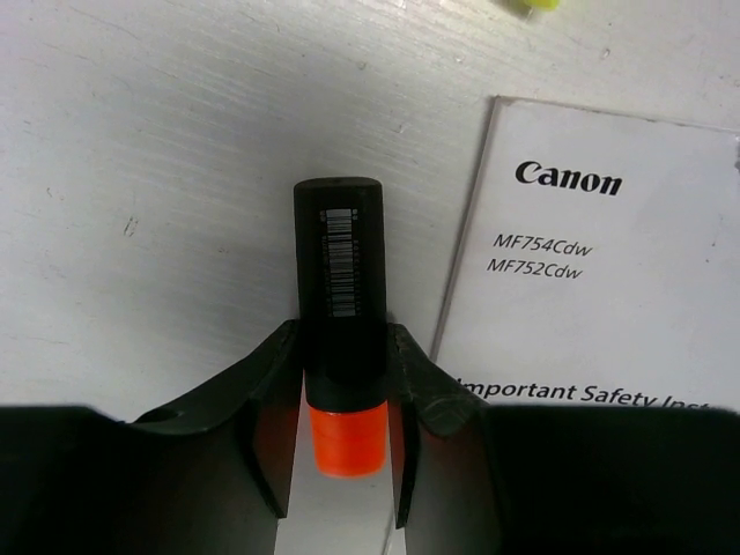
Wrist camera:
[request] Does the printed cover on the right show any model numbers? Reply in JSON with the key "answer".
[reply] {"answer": "yes"}
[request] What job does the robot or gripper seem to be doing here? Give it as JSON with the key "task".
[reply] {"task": "grasping a black and orange marker-like object on a white surface"}
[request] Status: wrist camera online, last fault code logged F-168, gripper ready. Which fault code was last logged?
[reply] F-168
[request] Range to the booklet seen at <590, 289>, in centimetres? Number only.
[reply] 14.3
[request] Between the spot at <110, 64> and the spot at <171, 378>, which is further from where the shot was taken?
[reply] spot at <171, 378>
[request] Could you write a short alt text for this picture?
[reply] A dark gripper holds a black marker-like object with a bright orange end beside a Canon safety booklet on a white surface.
